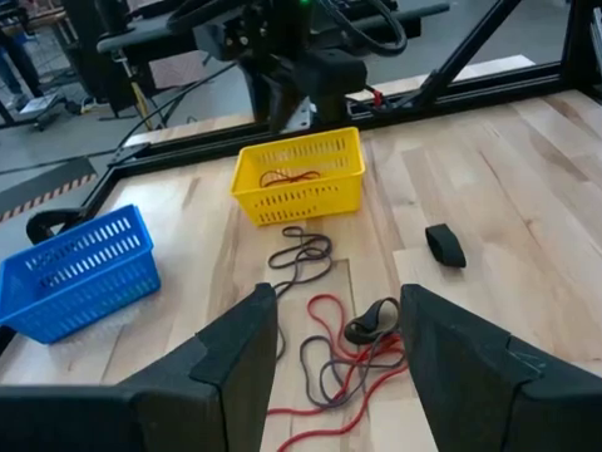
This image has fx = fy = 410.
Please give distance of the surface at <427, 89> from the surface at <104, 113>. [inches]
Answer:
156.0
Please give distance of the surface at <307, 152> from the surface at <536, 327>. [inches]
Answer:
13.1
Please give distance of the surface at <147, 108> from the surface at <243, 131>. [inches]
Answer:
23.0
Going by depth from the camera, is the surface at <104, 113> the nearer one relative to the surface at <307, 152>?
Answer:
No
